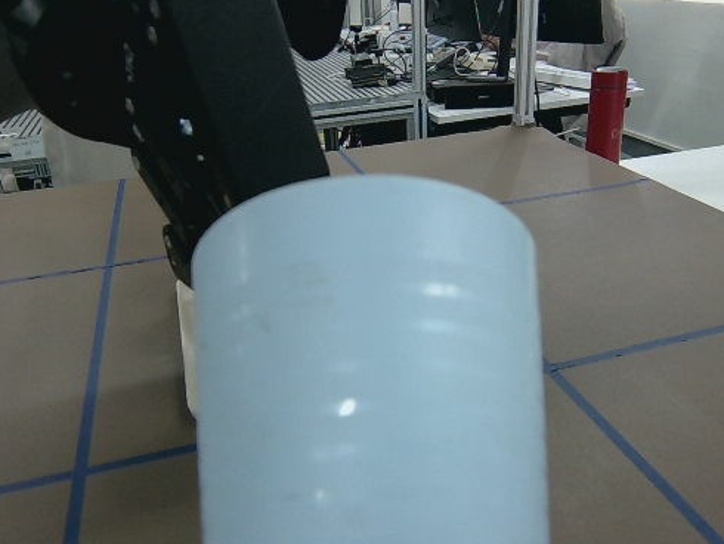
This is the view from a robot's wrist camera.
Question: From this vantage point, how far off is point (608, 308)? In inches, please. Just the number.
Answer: 27.5

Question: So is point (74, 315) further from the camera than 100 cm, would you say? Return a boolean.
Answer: false

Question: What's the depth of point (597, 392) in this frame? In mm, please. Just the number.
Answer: 571

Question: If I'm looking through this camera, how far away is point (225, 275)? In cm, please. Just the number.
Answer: 14.9

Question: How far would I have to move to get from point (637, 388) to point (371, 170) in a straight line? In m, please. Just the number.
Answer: 0.704

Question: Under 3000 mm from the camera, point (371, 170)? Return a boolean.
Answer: true

